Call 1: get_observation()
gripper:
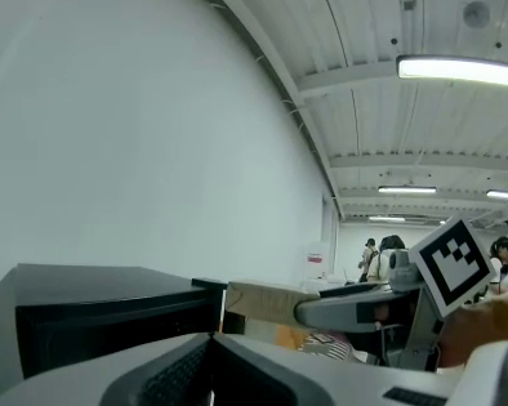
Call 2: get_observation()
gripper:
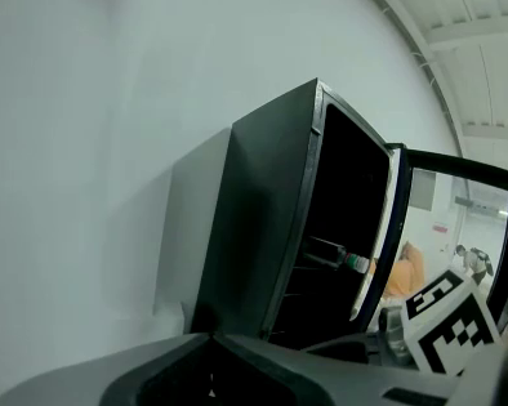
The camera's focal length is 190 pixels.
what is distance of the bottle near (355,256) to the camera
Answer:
52 cm.
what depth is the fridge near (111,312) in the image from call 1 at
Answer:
18 cm.
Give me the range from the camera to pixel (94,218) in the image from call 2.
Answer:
37 cm.
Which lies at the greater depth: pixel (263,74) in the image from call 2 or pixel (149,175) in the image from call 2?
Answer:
Pixel (263,74) in the image from call 2.
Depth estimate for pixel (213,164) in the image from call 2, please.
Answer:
62 cm.
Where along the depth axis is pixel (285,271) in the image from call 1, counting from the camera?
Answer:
186 cm.
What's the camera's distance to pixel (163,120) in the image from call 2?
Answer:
47 cm.
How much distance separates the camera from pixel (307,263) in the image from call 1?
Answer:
246 cm.
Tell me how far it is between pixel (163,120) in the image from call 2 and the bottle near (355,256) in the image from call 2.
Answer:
63 cm.
